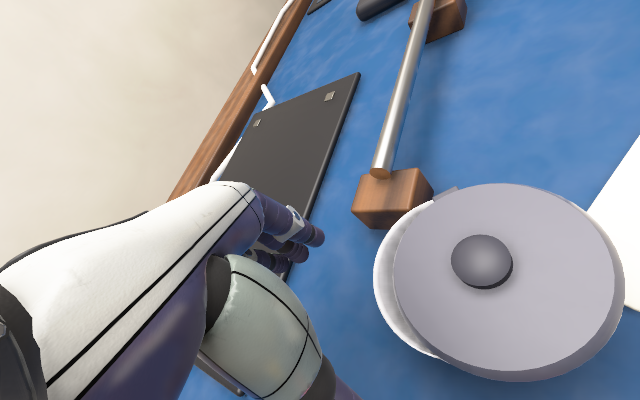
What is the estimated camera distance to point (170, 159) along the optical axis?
1.122 meters

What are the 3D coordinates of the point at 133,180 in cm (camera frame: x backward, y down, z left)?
(-102.8, -6.8, 64.7)

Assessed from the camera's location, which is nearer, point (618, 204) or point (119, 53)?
point (618, 204)

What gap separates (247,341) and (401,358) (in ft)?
0.542

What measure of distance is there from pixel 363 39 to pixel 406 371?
48.2 cm

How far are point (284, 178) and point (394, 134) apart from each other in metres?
0.188

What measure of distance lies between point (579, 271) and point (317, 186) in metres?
0.258

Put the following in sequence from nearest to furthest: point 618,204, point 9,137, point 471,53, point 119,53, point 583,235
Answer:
point 583,235, point 618,204, point 471,53, point 9,137, point 119,53

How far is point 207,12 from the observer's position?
4.141 ft

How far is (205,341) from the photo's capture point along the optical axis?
7.5cm

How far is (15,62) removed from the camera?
82.7cm

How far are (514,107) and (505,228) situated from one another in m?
0.158

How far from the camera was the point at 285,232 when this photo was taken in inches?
6.34

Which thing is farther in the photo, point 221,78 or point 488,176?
point 221,78

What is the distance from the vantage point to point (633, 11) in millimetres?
231

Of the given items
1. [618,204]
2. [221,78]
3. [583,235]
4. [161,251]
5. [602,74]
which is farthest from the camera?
[221,78]

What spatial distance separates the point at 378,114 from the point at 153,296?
34.4 centimetres

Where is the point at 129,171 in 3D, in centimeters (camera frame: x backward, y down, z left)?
(-102.0, -9.8, 65.6)

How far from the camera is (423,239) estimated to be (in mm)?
170

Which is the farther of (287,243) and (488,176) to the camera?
(488,176)

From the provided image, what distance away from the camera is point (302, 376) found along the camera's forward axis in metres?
0.085

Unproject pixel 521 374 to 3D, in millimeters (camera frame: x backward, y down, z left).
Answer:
(-116, 69, -79)

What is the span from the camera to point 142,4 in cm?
107.5
